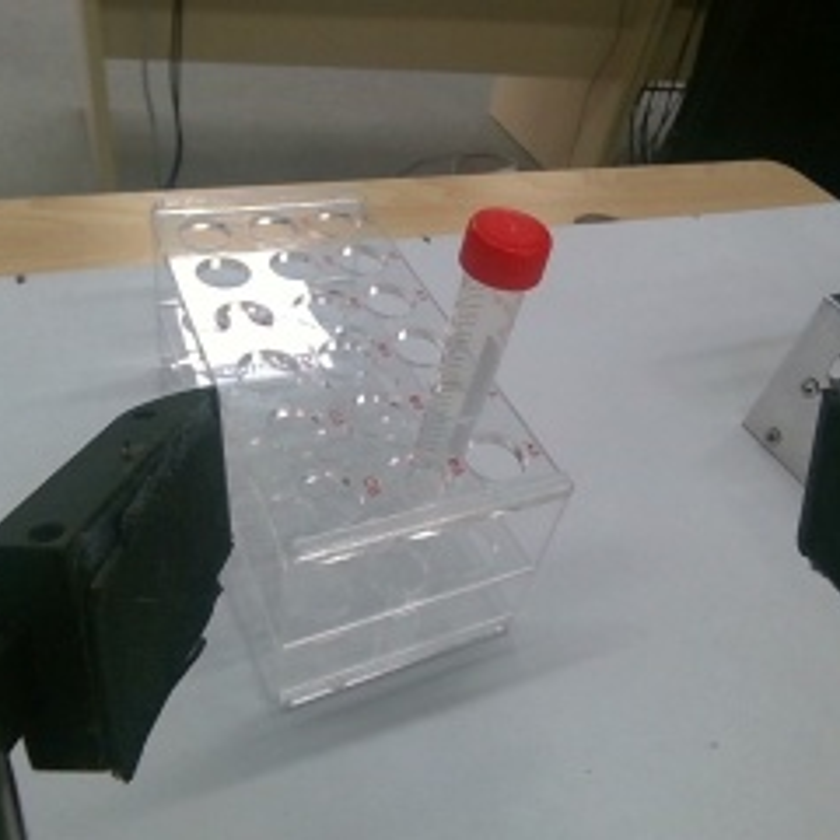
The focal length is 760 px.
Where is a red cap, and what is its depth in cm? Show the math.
Location: (505, 239)
Opposite edges: (468, 237), (544, 262)
Size in pixels = √((544 − 468)² + (262 − 237)²) = 80 px
Actual size ≈ 1.9 cm
Distance = focal length × actual size / size in pixels = 760 × 1.9 / 80 = 18.1 cm
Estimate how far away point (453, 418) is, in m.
0.211
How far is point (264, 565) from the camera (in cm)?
18.8
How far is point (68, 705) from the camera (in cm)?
6.7
